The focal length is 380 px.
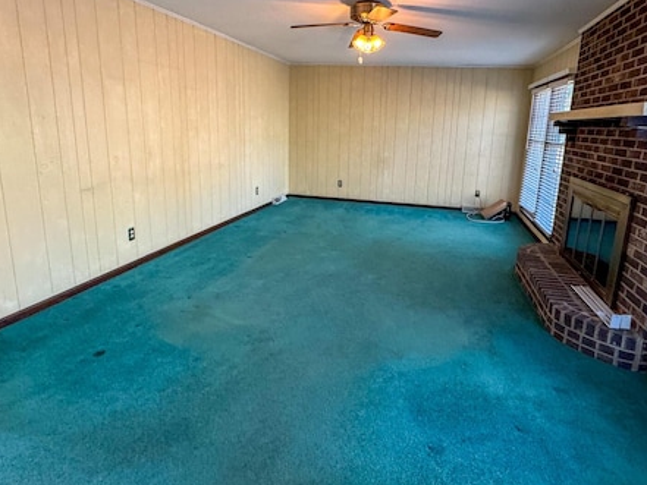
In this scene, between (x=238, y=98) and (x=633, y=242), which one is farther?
(x=238, y=98)

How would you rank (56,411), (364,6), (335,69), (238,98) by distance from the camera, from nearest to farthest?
(56,411) → (364,6) → (238,98) → (335,69)

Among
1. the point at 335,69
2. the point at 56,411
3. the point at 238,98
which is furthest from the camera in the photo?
the point at 335,69

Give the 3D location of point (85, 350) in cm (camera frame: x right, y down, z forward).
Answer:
(-134, 60, 247)

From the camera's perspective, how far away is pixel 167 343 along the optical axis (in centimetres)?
252

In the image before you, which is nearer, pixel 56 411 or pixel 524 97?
pixel 56 411

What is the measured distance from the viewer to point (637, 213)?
2.08m

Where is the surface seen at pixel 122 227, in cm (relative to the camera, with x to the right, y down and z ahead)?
(-169, -16, 351)

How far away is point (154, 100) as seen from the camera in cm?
357

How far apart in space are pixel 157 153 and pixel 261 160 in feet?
6.96

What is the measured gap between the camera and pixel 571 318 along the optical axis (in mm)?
2290

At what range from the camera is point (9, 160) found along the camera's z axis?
256 cm

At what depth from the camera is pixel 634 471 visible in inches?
60.3

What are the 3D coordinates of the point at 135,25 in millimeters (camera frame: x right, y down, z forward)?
(-1550, -1841, 3206)

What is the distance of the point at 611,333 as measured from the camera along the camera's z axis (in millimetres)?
2128

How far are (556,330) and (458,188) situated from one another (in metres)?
3.83

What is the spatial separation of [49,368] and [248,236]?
244 centimetres

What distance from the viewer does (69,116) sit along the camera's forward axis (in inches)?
113

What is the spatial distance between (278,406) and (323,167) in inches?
195

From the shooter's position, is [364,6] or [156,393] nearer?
[156,393]

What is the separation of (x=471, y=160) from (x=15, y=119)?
533cm

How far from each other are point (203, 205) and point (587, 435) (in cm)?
405

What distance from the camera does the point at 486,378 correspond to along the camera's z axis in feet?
6.92
